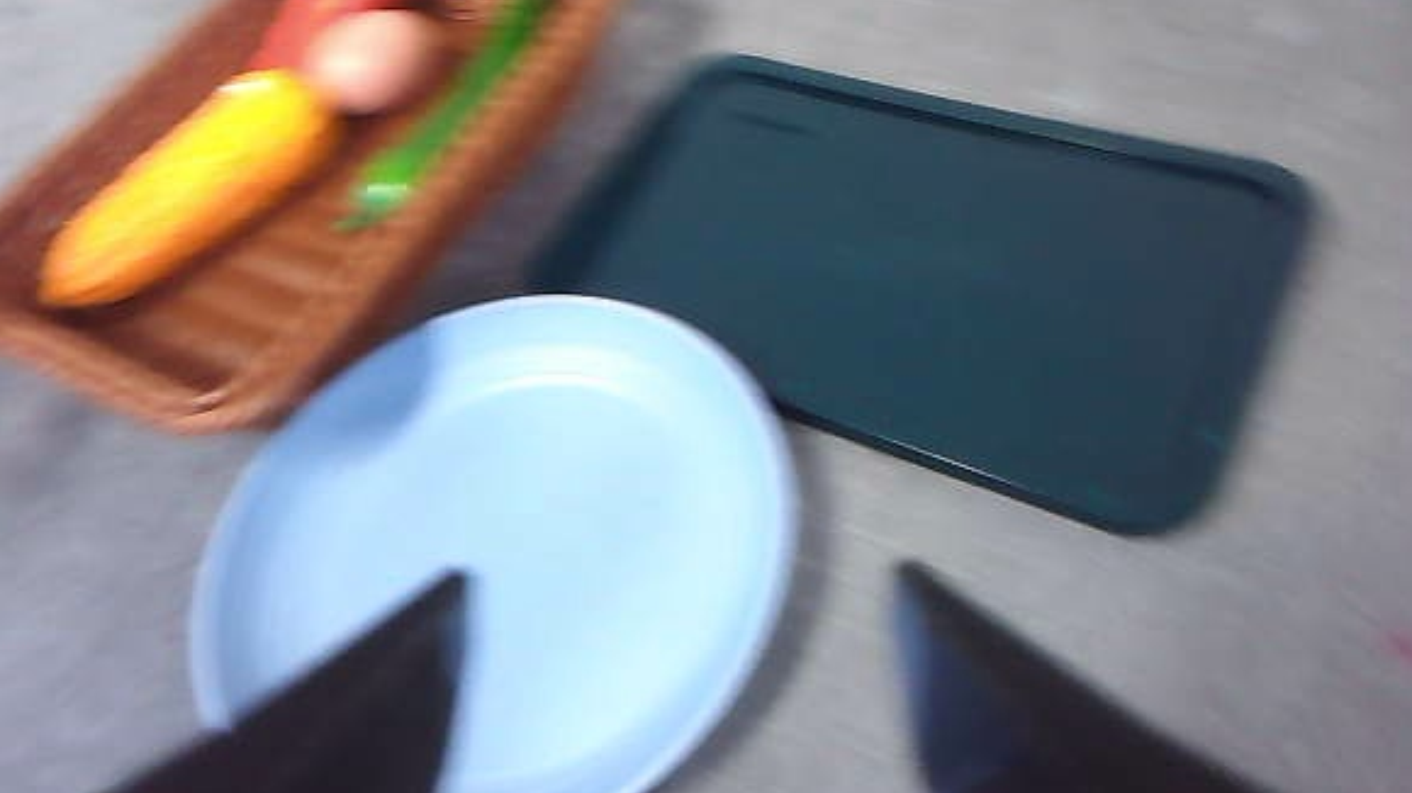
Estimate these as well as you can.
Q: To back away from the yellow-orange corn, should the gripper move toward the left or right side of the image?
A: right
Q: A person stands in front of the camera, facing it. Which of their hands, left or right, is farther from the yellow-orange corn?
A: left
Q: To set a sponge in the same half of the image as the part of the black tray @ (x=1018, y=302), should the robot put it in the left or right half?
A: right
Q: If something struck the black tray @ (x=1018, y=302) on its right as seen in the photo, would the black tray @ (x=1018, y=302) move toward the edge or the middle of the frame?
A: the middle
